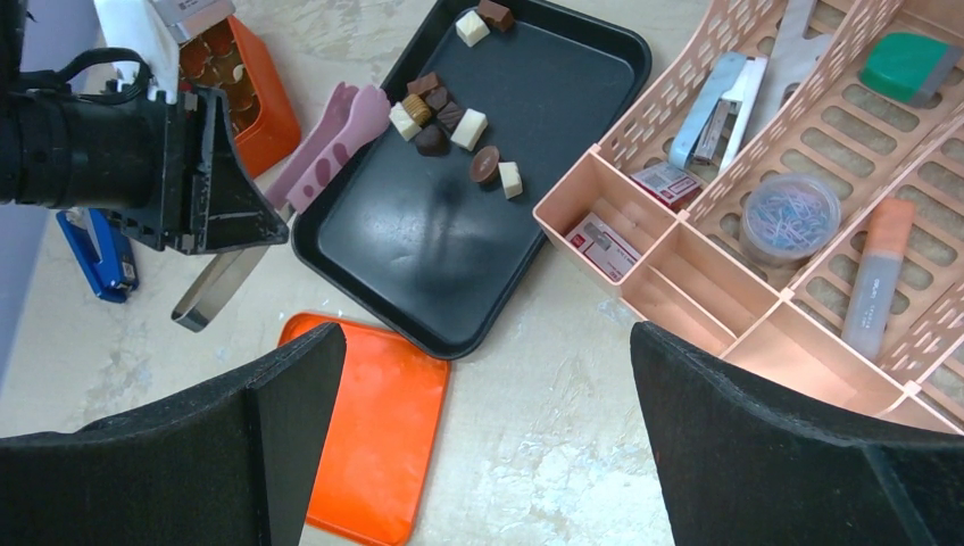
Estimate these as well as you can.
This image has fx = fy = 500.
### how much further does the gripper need to advance to be level with the tray at (x=420, y=241)
Give it in cm. Digits only.
25.2

### Am I to the right of the tray at (x=420, y=241), meaning I should slide left? (Y/N)
Y.

### Work out how far the gripper fingertips are from the chocolate at (x=483, y=171). Give it in cm. Digits only.
33.3

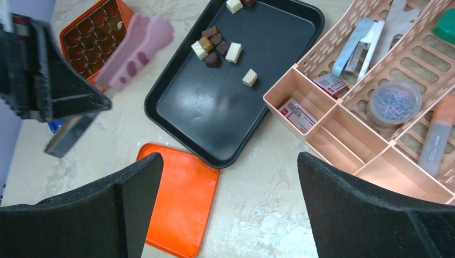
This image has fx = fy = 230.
### how much further does the gripper need to advance to be level with the peach organizer at (x=343, y=136)
Give it in cm. Digits only.
14.5

### Am I to the right of the chocolate at (x=212, y=60), meaning I should slide left? (Y/N)
Y.

### Work out how far the gripper fingertips are from the black tray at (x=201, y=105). Give it in cm. Digits only.
33.8

